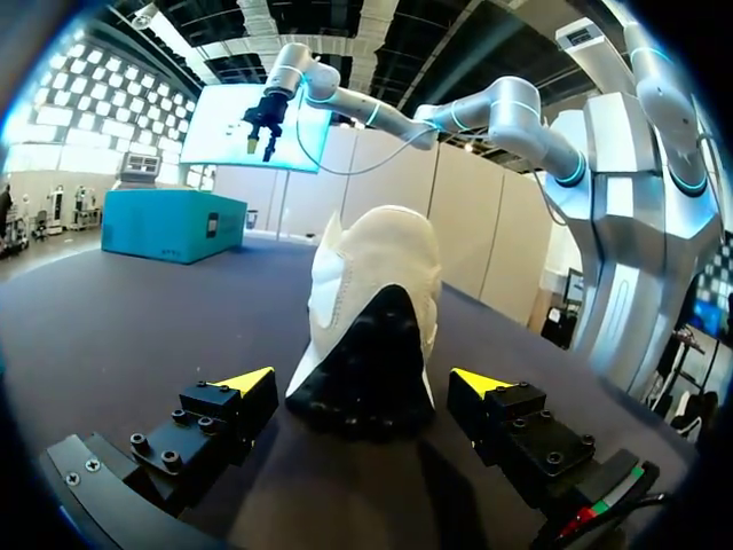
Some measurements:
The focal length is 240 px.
Q: Please estimate how far the point at <506, 392> lies from the point at <394, 446>. I need it in mm. Digits only.
A: 74
Q: Could you work out the distance between the point at <533, 180> and the point at <384, 144>? I need it in mm. Digits only.
A: 1748
Q: Less than 100 mm between the lens and the point at <506, 392>? True or false?
A: true
Q: Check whether the distance from the camera to the point at <438, 383> exceeds 400 mm. True or false?
A: false
